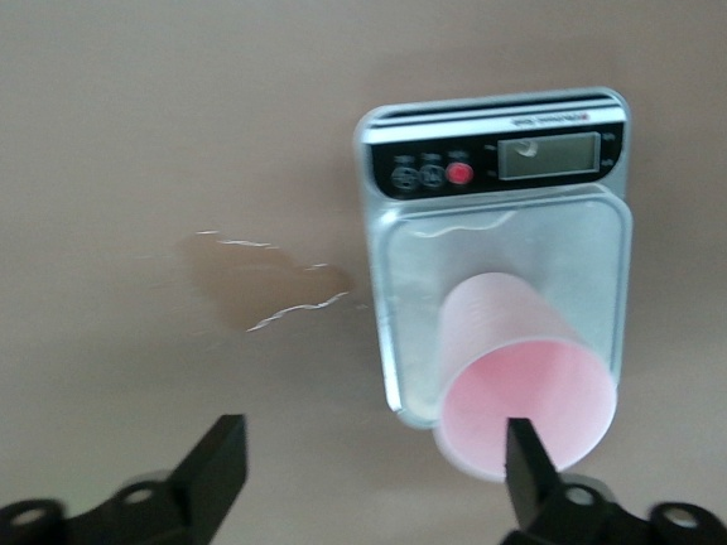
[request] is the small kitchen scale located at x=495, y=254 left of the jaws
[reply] No.
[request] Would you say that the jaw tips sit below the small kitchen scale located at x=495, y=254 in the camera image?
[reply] Yes.
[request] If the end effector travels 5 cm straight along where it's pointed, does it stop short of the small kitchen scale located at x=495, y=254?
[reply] Yes.
